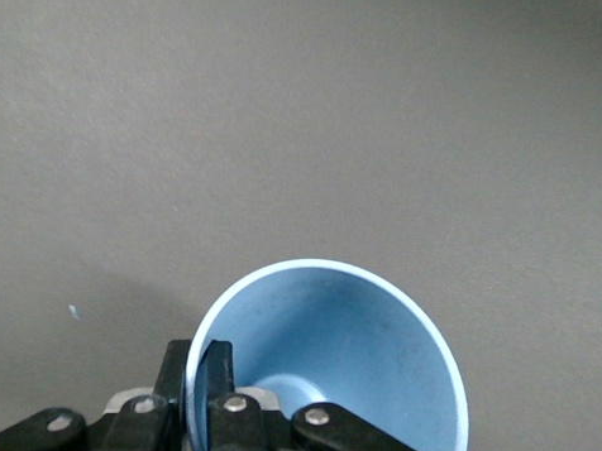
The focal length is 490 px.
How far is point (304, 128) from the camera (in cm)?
29.5
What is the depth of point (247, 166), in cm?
29.1
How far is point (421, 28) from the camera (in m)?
0.31
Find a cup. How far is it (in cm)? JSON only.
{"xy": [344, 355], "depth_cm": 19.2}
